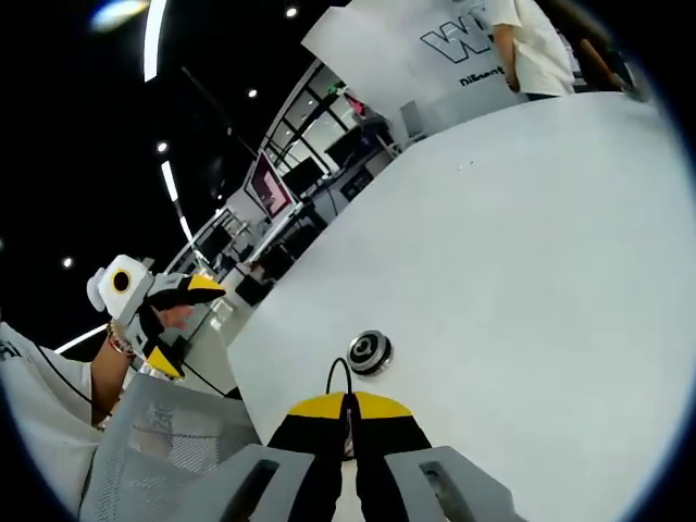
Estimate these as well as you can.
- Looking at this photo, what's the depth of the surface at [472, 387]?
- 12.9 centimeters.
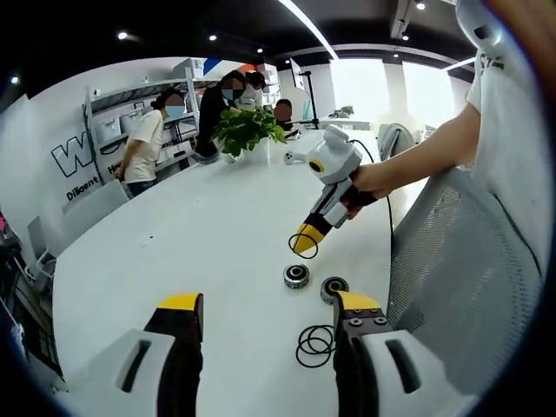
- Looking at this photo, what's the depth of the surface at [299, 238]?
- 26.8 centimeters.
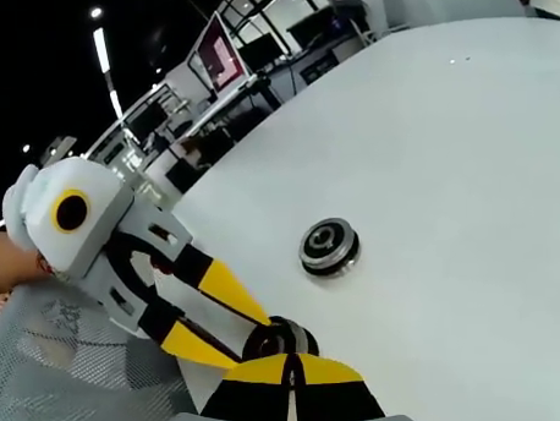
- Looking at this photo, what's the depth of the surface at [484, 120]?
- 18.5 centimeters.
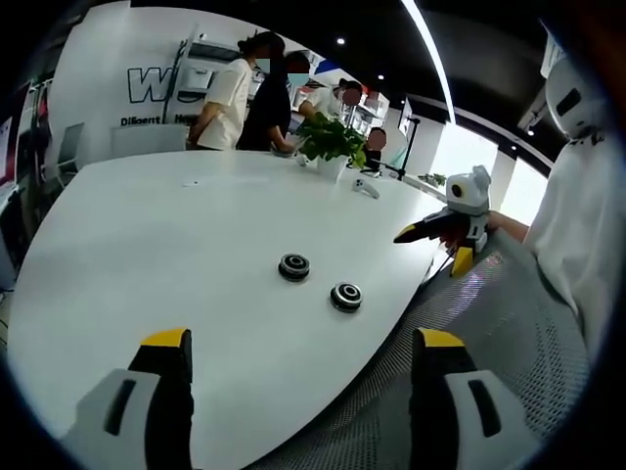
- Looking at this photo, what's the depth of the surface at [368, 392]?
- 16.8 centimeters.
